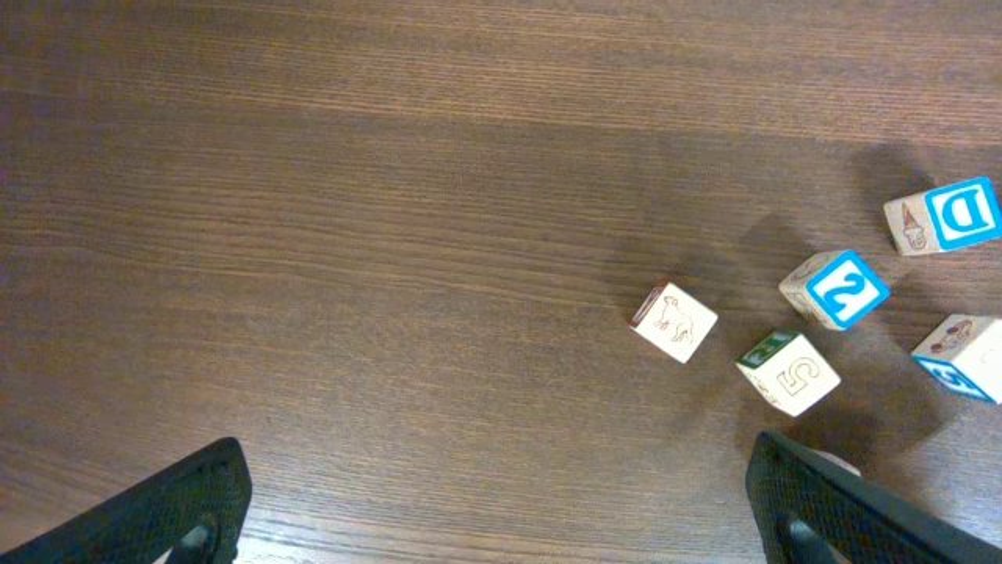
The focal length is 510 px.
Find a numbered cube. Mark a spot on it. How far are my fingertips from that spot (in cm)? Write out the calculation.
Where the fingertips would meet: pixel (496, 463), depth: about 9.5 cm
Numbered cube: pixel (833, 289), depth: about 25.0 cm
Forward = object depth - fingertip depth = 25.0 - 9.5 = 15.5 cm
Right of the fingertips: about 16.6 cm
Down from the fingertips: about -3.1 cm
Straight-line distance = sqrt(forward^2 + right^2 + down^2) = sqrt(15.5^2 + 16.6^2 + (-3.1)^2) = 22.9 cm
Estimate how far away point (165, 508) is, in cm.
7.2
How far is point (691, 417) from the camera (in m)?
0.29
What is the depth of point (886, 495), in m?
0.07
